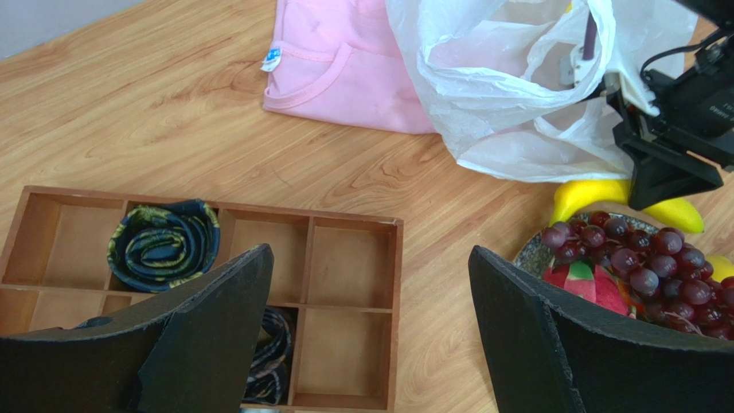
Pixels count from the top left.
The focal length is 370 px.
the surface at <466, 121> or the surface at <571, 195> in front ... the surface at <466, 121>
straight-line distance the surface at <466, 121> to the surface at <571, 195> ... 147 millimeters
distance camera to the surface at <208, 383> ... 91 millimeters
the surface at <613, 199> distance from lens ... 369 millimeters
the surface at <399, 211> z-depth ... 414 millimeters
